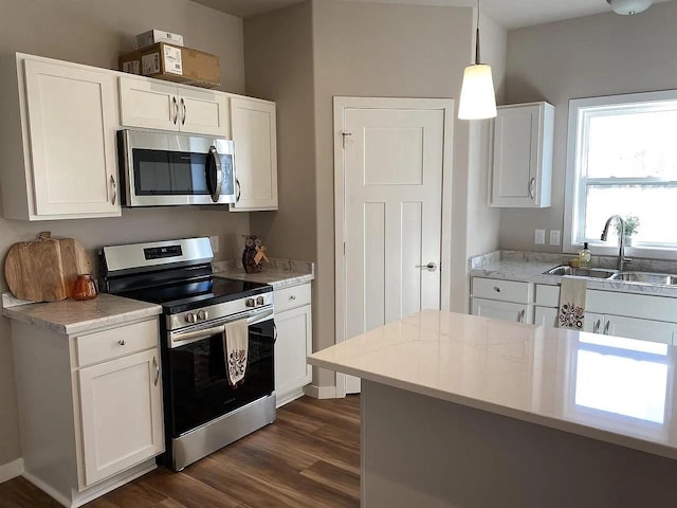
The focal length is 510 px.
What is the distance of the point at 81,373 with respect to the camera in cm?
238

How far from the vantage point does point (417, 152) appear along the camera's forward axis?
3.67 metres

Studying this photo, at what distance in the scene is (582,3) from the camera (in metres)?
3.57

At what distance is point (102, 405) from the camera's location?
8.11ft

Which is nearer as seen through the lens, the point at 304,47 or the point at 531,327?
the point at 531,327

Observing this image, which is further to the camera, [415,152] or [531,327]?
[415,152]

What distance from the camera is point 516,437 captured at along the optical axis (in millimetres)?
1609

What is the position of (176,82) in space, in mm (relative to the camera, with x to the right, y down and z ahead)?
(-945, -1000, 2996)

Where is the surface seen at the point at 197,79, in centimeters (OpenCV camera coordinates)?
(-82, -101, 300)

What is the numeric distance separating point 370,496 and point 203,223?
90.0 inches

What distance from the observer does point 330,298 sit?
3701 mm

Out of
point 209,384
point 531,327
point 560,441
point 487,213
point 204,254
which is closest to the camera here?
point 560,441

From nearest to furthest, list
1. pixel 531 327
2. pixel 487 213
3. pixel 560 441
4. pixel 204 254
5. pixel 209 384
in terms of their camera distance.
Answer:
pixel 560 441 → pixel 531 327 → pixel 209 384 → pixel 204 254 → pixel 487 213

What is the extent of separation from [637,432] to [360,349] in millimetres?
908

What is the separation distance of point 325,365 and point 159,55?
2.02 meters

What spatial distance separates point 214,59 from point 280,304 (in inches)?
62.2

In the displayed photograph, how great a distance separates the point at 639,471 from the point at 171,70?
277 cm

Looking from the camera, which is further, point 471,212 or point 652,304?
point 471,212

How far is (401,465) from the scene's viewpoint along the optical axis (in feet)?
6.11

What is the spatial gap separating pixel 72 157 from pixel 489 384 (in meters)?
2.23

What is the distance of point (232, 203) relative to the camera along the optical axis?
11.1 feet

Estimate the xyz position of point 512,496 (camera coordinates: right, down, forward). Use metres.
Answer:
(0.55, 0.77, 1.64)

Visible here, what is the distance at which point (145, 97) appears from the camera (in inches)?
111
